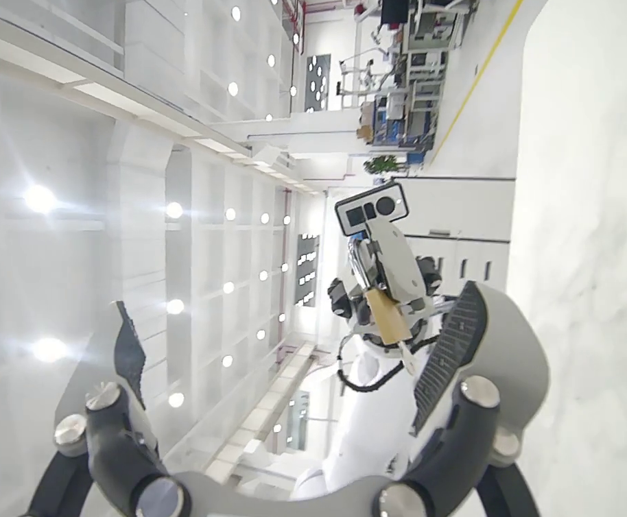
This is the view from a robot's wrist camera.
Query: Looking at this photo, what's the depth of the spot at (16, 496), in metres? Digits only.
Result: 2.660
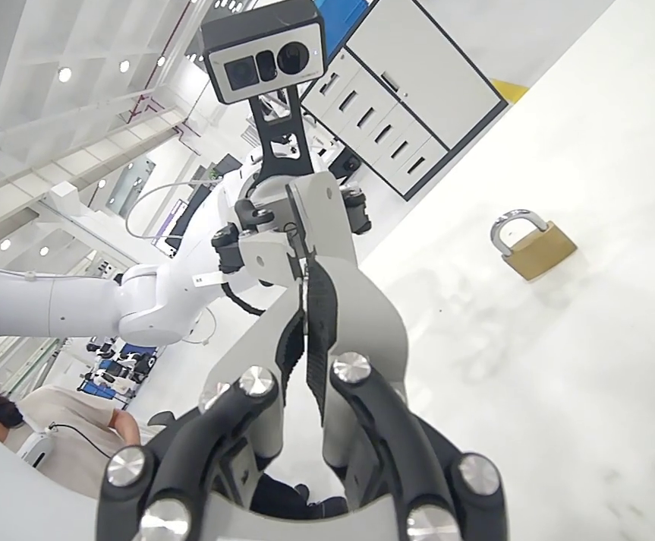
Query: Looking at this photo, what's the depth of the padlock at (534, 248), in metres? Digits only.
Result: 0.283
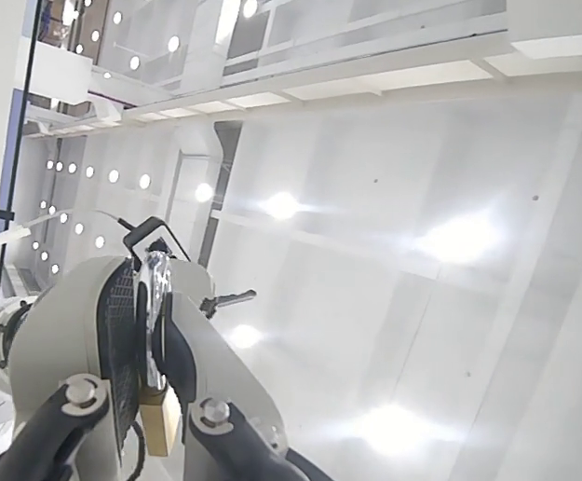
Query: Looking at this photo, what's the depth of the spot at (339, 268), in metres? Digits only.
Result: 6.505
